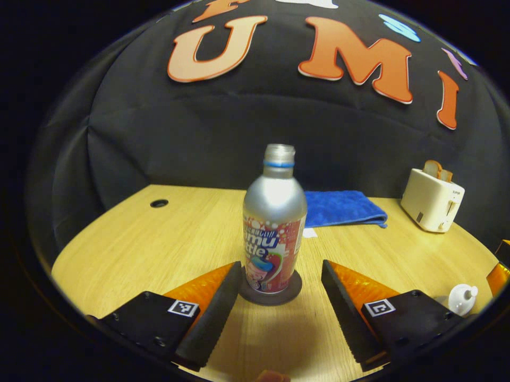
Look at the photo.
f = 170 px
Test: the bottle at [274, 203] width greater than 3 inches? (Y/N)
N
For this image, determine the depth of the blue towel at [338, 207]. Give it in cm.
40.3
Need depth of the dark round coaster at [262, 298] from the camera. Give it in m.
0.158
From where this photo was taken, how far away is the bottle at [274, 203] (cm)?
12.7
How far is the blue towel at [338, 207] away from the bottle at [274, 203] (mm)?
315
